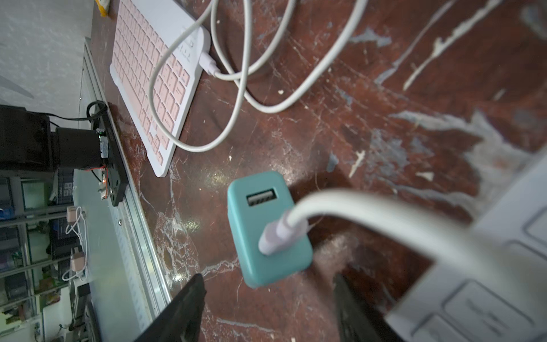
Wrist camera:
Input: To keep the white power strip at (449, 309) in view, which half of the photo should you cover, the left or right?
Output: left
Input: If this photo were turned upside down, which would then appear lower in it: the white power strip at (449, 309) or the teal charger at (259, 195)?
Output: the teal charger
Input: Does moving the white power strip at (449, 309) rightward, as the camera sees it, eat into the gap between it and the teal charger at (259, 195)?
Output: no
